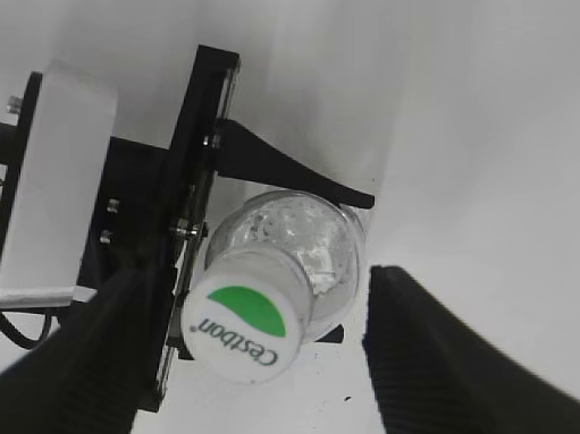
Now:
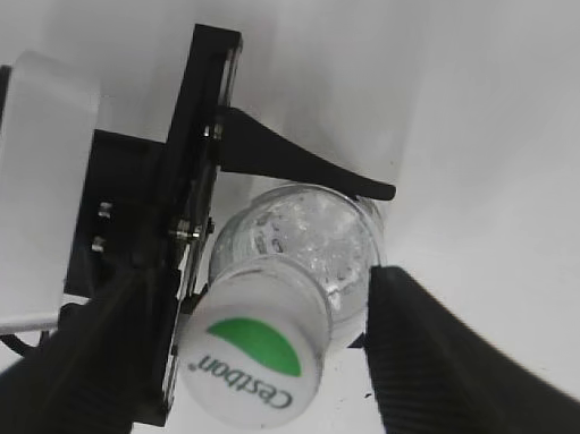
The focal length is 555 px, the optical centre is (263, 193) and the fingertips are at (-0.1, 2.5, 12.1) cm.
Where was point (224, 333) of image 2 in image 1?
[221, 299]
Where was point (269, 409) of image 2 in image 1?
[257, 366]
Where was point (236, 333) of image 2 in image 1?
[232, 299]
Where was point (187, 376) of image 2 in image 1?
[189, 337]
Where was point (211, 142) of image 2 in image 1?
[210, 150]
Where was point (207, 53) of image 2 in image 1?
[208, 72]
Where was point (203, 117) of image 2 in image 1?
[203, 128]
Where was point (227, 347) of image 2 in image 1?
[224, 311]
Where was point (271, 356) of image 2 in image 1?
[261, 319]
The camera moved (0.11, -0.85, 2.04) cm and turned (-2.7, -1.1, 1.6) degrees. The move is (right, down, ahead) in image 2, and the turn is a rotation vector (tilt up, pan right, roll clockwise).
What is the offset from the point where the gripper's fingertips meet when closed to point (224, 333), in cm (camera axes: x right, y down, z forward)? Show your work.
Match in image 1: (221, 299)
Lens distortion: small
Corrected for the turn = (221, 299) rotated by (2.7, 1.1, -1.6) degrees = (235, 273)
Shift in y = 273 - 333 = -60 px
Pixels from centre = 273 - 193 = 80 px
Depth = (focal length × move down - pixels from centre × move ahead) / shift = (555 × (-0.85) - 80 × 2.04) / (-60) = (-471.75 - 163.2) / (-60) = -634.95 / (-60) = 10.6 cm
Right of the camera = (x - centre x) × depth / focal length = (224 - 263) × 10.6 / 555 = -0.7 cm
Down from the camera = (y - centre y) × depth / focal length = (333 - 193) × 10.6 / 555 = 2.7 cm
From the fingertips = (right, down, depth) - fingertips = (-0.7, 2.7, 10.6) - (-0.1, 2.5, 12.1) = (-0.6, 0.2, -1.5) cm
Between the fingers? yes
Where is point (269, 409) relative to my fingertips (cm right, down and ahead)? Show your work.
Match in image 1: (257, 366)
Lens distortion: small
Corrected for the turn = (257, 366) rotated by (2.7, 1.1, -1.6) degrees = (272, 338)
Shift in y = 338 - 409 = -71 px
Pixels from centre = 338 - 193 = 145 px
Depth = (focal length × move down - pixels from centre × move ahead) / shift = (555 × (-0.85) - 145 × 2.04) / (-71) = (-471.75 - 295.8) / (-71) = -767.55 / (-71) = 10.8 cm
Right of the camera = (x - centre x) × depth / focal length = (269 - 263) × 10.8 / 555 = 0.1 cm
Down from the camera = (y - centre y) × depth / focal length = (409 - 193) × 10.8 / 555 = 4.2 cm
From the fingertips = (right, down, depth) - fingertips = (0.1, 4.2, 10.8) - (-0.1, 2.5, 12.1) = (0.2, 1.7, -1.3) cm
Between the fingers? yes
